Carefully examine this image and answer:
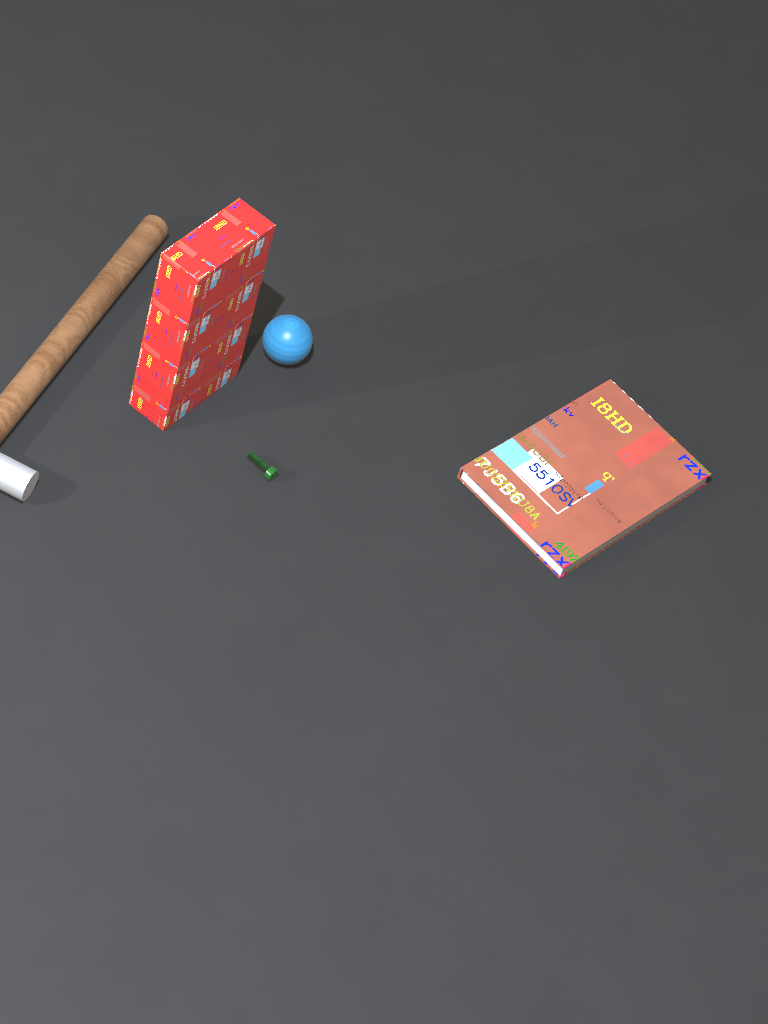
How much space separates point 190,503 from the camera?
7.199 feet

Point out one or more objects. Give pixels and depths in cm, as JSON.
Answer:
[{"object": "ball", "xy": [287, 339], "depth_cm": 227.7}, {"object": "bolt", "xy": [263, 466], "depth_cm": 222.4}]

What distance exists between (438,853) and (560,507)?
0.358m

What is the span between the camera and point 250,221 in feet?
7.038

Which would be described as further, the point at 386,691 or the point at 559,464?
the point at 559,464

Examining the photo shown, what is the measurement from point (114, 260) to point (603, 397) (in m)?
0.438

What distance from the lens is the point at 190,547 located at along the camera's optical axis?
2166 millimetres

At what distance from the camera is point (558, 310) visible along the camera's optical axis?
241.9cm

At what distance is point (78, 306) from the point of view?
2.268m

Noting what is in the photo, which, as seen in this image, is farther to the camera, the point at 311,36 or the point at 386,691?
the point at 311,36

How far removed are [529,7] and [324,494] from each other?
0.683 m

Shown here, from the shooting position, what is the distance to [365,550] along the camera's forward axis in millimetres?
2202

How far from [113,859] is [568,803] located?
36.1cm

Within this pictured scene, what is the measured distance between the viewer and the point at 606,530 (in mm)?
2252

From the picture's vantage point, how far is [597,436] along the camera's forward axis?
7.597 feet

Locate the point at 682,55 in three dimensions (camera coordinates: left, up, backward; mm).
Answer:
(-296, 452, -2676)

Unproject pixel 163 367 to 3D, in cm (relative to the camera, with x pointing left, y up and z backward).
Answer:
(17.8, 11.7, -218.5)

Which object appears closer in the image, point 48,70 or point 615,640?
point 615,640
